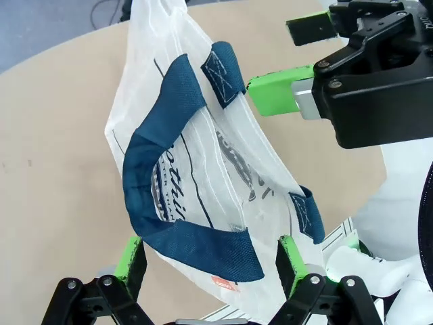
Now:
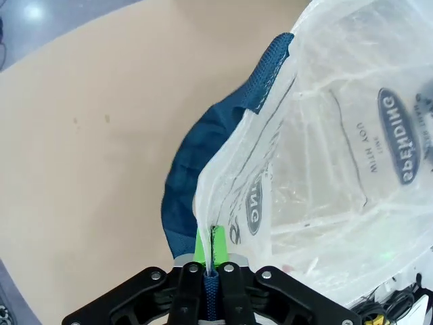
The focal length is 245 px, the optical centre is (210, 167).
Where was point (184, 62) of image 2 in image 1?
[92, 110]
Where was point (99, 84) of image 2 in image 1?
[18, 136]
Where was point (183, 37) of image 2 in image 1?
[91, 85]
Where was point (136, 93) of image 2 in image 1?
[50, 143]
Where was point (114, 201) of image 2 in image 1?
[40, 245]
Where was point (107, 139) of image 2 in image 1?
[28, 187]
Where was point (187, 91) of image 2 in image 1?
[96, 137]
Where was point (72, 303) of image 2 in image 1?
out of view
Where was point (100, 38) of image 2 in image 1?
[19, 90]
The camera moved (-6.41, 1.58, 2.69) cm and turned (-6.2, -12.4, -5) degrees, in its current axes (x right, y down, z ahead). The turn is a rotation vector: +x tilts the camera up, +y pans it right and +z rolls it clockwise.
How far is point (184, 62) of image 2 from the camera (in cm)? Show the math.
In image 1: (92, 110)
Lens distortion: too large to triangulate
Estimated depth ≈ 37.2 cm
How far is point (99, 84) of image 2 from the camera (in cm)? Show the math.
In image 1: (18, 136)
Lens distortion: too large to triangulate
Estimated depth ≈ 35.2 cm
